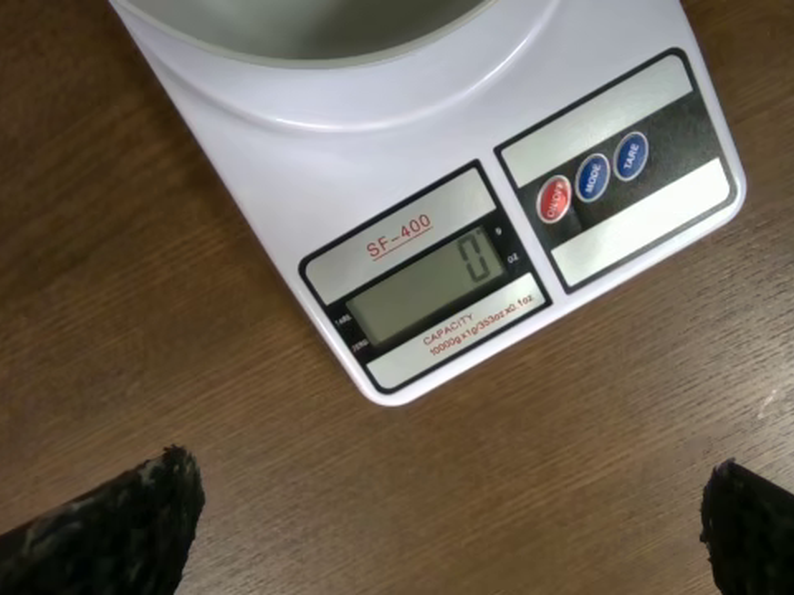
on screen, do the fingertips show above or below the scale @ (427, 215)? below
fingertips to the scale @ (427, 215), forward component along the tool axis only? 9.7 centimeters
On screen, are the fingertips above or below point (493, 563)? above
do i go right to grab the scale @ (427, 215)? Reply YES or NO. NO
